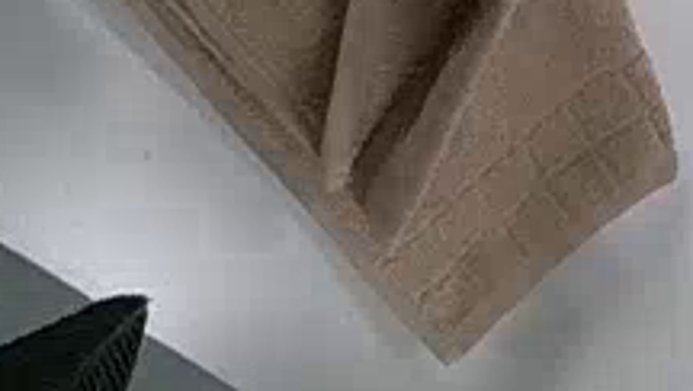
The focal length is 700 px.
The depth of the point at (x=91, y=245) is 0.26 meters.
Looking through the camera, the point at (x=351, y=209) is about 0.29 meters away.
From the camera, the point at (x=624, y=43) is more distant than the point at (x=184, y=174) by 0.04 meters.
Given the point at (x=62, y=8) and the point at (x=325, y=309), the farther one from the lens is the point at (x=325, y=309).
